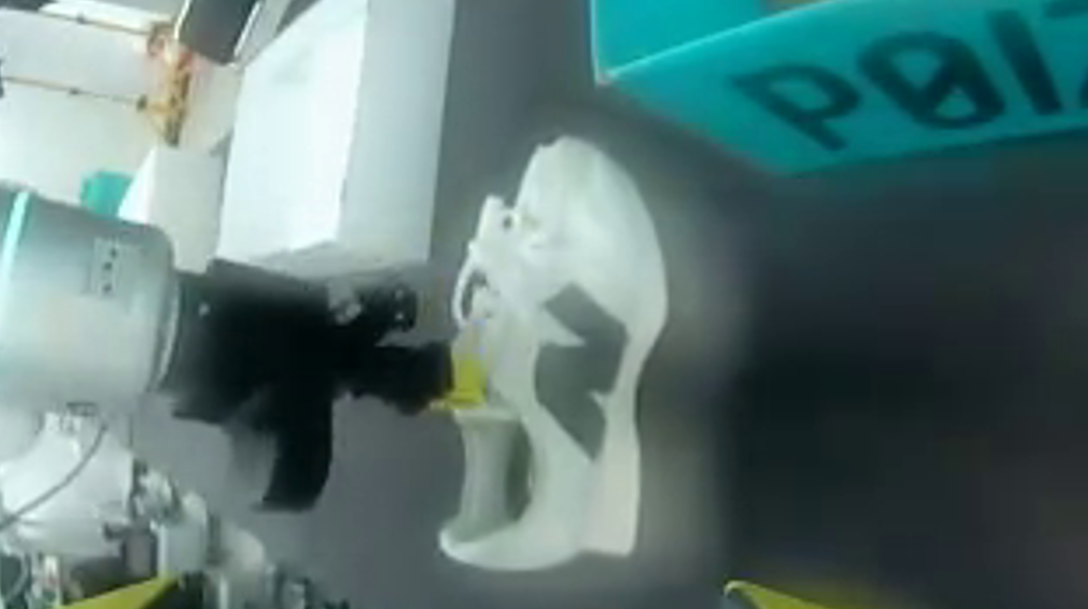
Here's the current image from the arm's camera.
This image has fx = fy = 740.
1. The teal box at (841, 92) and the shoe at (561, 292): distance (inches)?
8.7 inches
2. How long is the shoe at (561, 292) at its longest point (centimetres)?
28.0 centimetres
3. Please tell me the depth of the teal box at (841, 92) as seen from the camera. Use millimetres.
281 millimetres
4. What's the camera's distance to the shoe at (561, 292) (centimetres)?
45.8 centimetres
